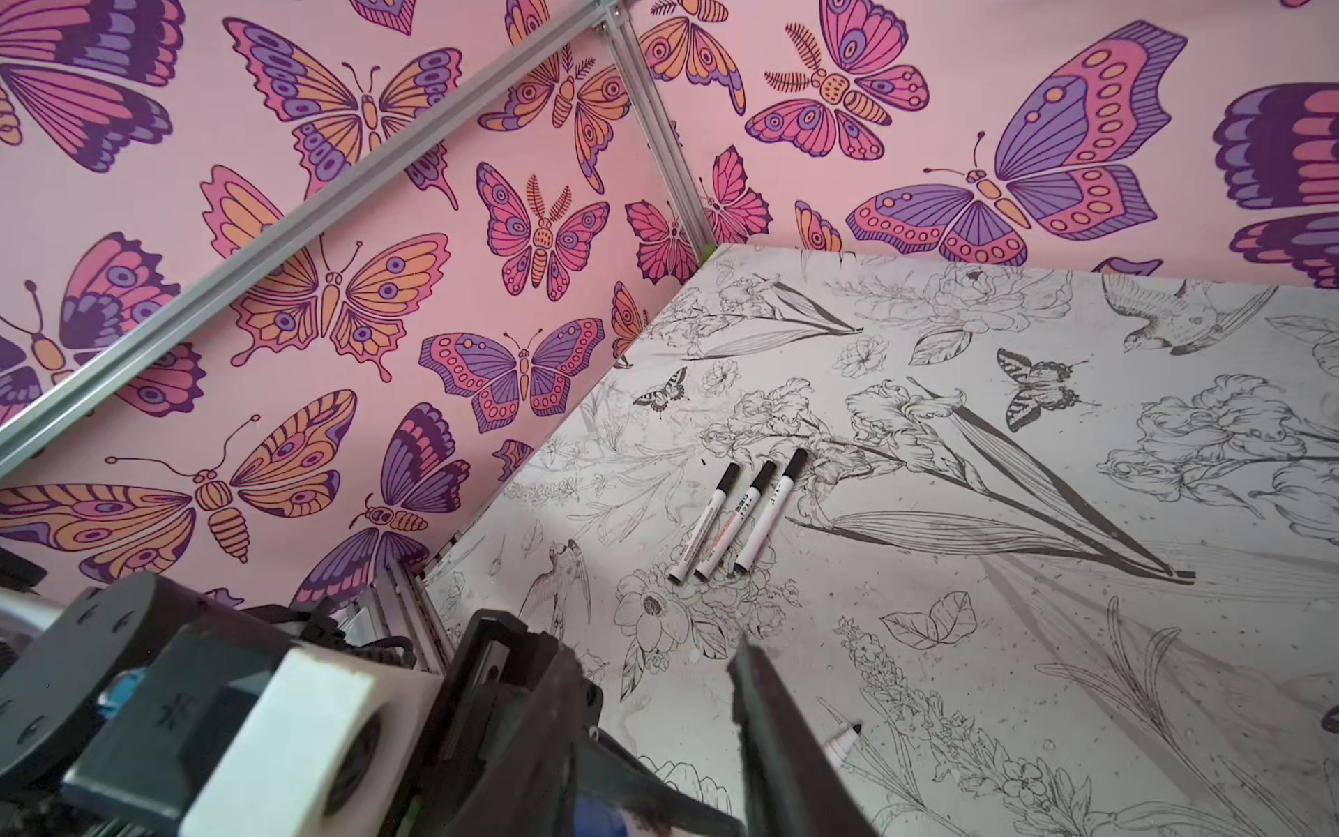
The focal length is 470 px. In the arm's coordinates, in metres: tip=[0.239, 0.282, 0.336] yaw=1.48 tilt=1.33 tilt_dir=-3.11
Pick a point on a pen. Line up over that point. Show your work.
Pen: pixel (699, 530)
Where the gripper would land: below the image
Gap right in the image ≈ -0.095 m
Gap up in the image ≈ 0.247 m
Image right, in the arm's axes = (cos(yaw), sin(yaw)) = (cos(1.48), sin(1.48)) = (0.091, 0.996)
Image up, in the arm's axes = (-sin(yaw), cos(yaw)) = (-0.996, 0.091)
Move = gap right * image right + gap up * image up = -0.095 * (0.091, 0.996) + 0.247 * (-0.996, 0.091) = (-0.255, -0.072) m
New position = tip + move = (0.239, 0.282) + (-0.255, -0.072) = (-0.016, 0.210) m
Length of the move = sqrt((-0.255)^2 + (-0.072)^2) = 0.265 m
Lined up already (within 0.02 m)? 0.265 >= 0.02, so no
